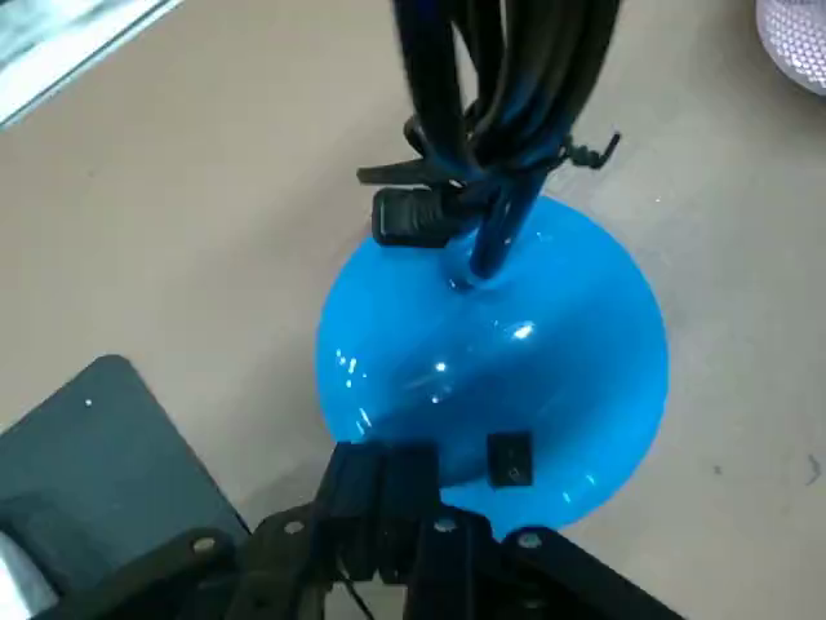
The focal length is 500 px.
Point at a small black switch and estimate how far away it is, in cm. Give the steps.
Location: (513, 457)
Opposite edges: (509, 433), (509, 486)
Size in the image = 486 - 433 = 53 px
True size ≈ 1.9 cm
Distance = focal length * true size / size in the image = 500 * 1.9 / 53 = 17.9 cm
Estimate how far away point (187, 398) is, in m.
0.209
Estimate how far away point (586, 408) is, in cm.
19.2
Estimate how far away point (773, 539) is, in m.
0.191
